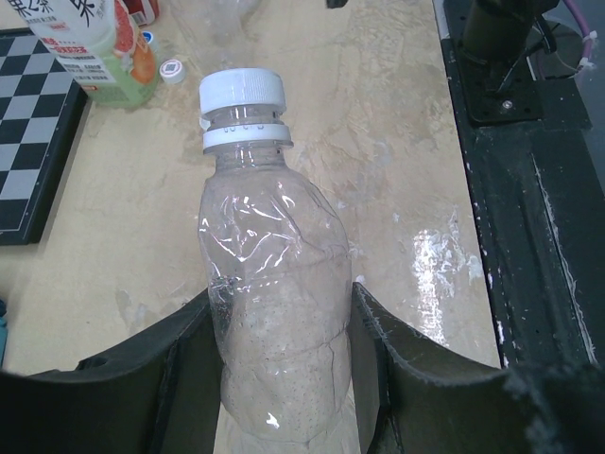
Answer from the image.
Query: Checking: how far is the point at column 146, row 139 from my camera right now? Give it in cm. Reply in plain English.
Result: The point at column 146, row 139 sits 41.9 cm from the camera.
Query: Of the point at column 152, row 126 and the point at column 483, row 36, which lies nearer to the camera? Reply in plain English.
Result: Comparing how far the point at column 152, row 126 and the point at column 483, row 36 are from the camera, the nearer is the point at column 483, row 36.
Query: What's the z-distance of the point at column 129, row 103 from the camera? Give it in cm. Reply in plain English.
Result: The point at column 129, row 103 sits 43.1 cm from the camera.
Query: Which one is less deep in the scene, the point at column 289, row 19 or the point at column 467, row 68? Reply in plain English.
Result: Depth-wise, of the point at column 289, row 19 and the point at column 467, row 68, the nearer is the point at column 467, row 68.
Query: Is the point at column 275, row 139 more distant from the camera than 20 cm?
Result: no
